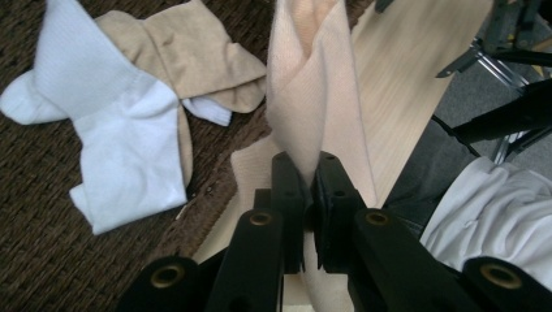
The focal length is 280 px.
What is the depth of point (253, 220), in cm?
7.1
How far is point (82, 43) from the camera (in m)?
0.220
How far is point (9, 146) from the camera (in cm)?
23.3
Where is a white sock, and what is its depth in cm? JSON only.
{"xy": [203, 107], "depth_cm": 26.6}
